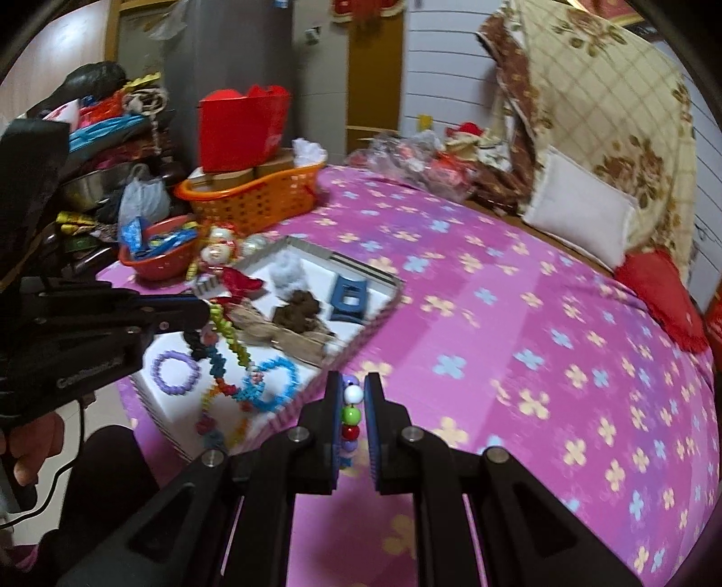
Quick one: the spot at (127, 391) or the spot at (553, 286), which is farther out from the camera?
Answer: the spot at (553, 286)
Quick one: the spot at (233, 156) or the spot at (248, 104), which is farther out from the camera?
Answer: the spot at (233, 156)
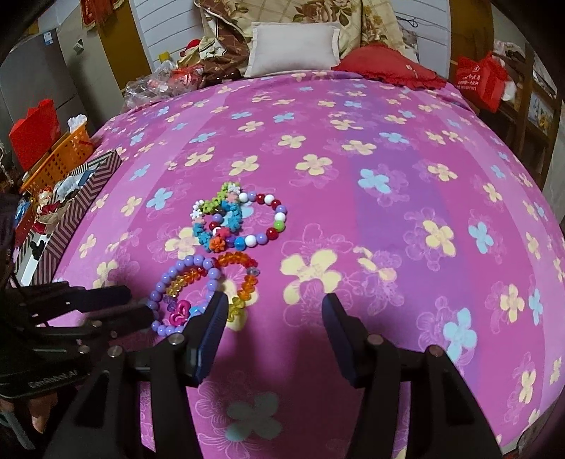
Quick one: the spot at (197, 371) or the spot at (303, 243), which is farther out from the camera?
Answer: the spot at (303, 243)
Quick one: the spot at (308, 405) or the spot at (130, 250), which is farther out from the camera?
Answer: the spot at (130, 250)
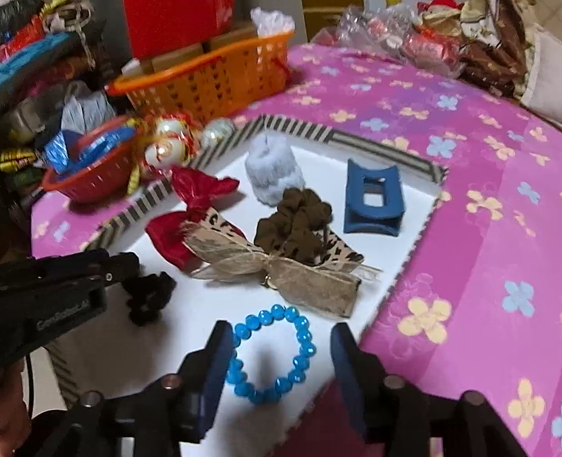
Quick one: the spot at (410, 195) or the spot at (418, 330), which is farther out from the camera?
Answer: the spot at (410, 195)
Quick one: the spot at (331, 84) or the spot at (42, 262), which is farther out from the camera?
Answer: the spot at (331, 84)
